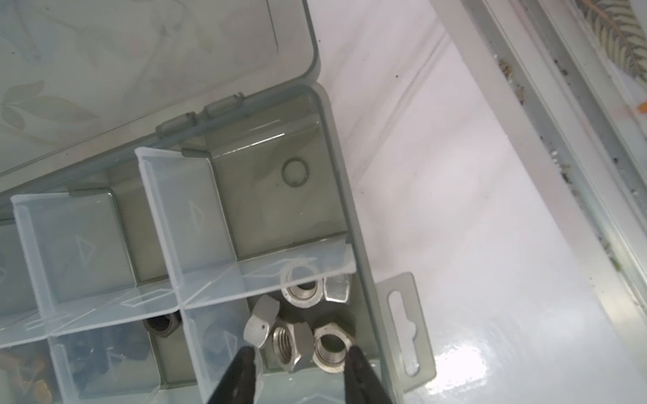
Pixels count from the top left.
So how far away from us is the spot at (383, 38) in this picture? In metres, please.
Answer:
From the lens, the spot at (383, 38) is about 0.150 m away.
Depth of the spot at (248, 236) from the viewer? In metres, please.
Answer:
Along the camera's viewing axis, the spot at (248, 236) is 0.165 m out.
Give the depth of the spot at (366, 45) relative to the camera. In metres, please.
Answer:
The depth of the spot at (366, 45) is 0.151 m.
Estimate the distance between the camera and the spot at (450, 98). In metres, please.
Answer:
The spot at (450, 98) appears at a camera distance of 0.149 m.
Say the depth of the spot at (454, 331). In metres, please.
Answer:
The spot at (454, 331) appears at a camera distance of 0.158 m.
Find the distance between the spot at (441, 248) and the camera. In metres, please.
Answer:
The spot at (441, 248) is at a depth of 0.155 m.
